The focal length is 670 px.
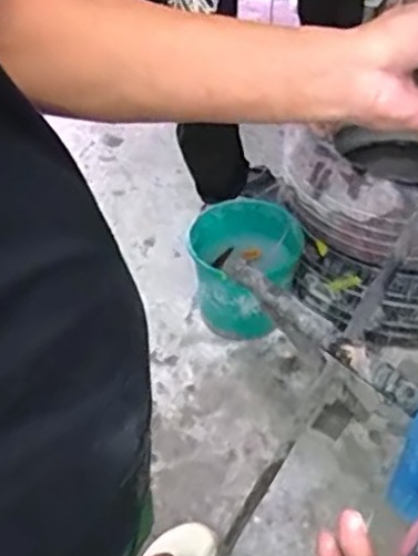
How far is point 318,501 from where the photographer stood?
57.54 inches

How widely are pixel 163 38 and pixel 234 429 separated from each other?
131.6 centimetres

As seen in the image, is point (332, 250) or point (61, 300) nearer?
point (61, 300)

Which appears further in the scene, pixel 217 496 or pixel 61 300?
pixel 217 496

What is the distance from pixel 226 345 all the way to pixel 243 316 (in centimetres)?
15.1

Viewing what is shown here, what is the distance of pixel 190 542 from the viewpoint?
135.9 cm

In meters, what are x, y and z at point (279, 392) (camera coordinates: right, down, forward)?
(0.174, 0.288, 1.694)

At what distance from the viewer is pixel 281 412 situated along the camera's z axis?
1.651 metres

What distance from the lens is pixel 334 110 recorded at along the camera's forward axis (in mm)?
455

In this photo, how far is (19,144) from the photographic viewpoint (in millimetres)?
314

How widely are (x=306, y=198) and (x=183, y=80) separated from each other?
1.238 meters

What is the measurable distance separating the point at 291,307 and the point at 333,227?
2.777 ft

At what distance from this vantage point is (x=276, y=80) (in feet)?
1.441

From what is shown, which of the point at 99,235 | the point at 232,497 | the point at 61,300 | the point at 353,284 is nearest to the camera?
the point at 61,300

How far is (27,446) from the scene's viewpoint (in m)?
0.312

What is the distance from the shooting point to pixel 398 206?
1.480 m

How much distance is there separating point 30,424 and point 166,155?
2.182 metres

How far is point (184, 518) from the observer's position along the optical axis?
4.755 ft

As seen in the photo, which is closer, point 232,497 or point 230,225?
point 232,497

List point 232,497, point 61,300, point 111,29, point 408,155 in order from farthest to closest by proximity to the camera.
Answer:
point 408,155
point 232,497
point 111,29
point 61,300

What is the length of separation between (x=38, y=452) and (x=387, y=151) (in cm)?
170.3

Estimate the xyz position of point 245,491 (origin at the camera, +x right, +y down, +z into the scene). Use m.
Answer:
(0.080, 0.481, 1.508)

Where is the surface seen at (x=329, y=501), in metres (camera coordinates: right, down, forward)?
(0.258, 0.483, 1.464)
